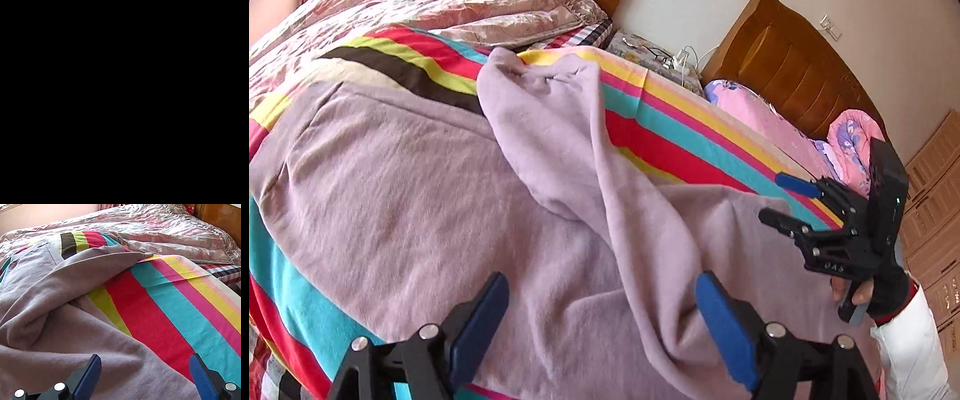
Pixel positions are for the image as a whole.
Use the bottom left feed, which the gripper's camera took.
Q: Tell me the distance from the viewpoint to the spot at (114, 363).
Options: 90 millimeters | 459 millimeters | 266 millimeters | 154 millimeters
A: 154 millimeters
Q: From this vantage point, how far off is the spot at (139, 282)?
Options: 164 millimeters | 300 millimeters
A: 300 millimeters
Q: How far is the spot at (144, 333) away from the spot at (235, 278)?
Options: 2085 millimeters | 435 millimeters | 4562 millimeters | 953 millimeters
A: 953 millimeters
Q: Is the spot at (162, 378) at less than 74 millimeters from the camera?
Options: No | Yes
A: No
